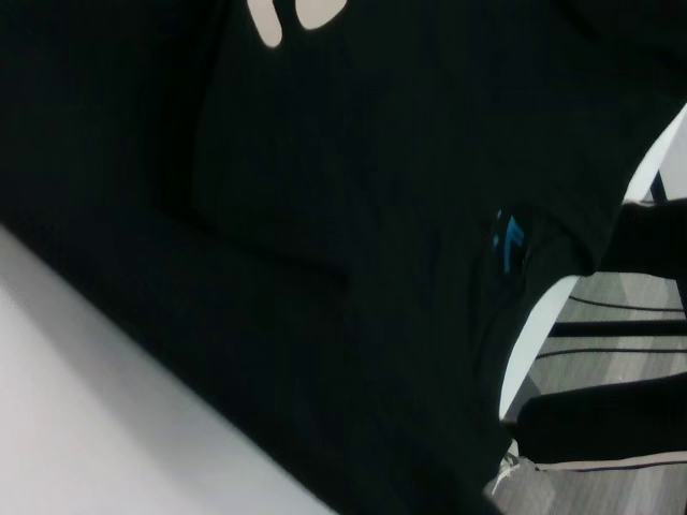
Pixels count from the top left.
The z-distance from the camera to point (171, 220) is 191 mm.
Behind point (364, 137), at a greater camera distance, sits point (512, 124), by 103 mm.
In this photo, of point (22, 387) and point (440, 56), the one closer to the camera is point (22, 387).
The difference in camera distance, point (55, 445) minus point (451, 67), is -150 mm.
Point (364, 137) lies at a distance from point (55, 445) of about 158 mm.
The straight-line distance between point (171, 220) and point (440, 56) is 171 mm.
